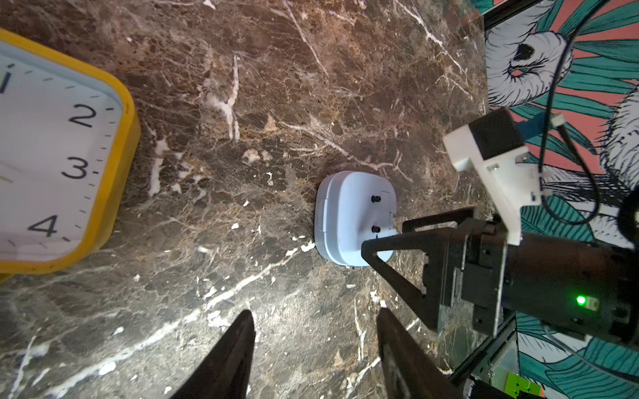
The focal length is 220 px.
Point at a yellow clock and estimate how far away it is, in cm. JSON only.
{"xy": [52, 165], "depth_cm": 11.1}
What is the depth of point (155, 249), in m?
0.158
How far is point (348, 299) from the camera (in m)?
0.261
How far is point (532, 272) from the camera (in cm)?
15.0
